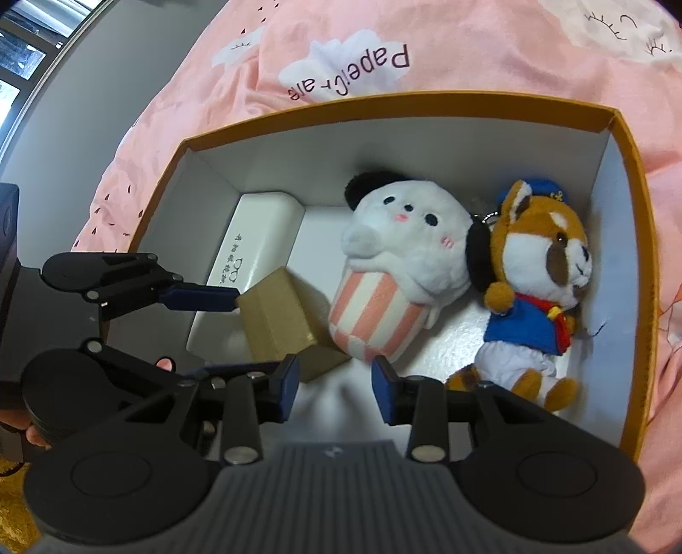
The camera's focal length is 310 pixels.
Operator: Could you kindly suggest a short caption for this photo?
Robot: Robot grippers reaching into a box of plush toys
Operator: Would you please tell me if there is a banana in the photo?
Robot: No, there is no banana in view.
Operator: As seen in the photo, which lies farther from the camera: the fox plush at (537,290) or the spot at pixel (107,273)? Use a full sentence.
Robot: Of the pair the fox plush at (537,290) and the spot at pixel (107,273), the one farther out is the spot at pixel (107,273).
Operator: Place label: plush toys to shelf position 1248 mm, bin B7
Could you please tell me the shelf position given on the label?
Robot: 1248 mm
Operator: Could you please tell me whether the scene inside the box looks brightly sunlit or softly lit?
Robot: Softly lit
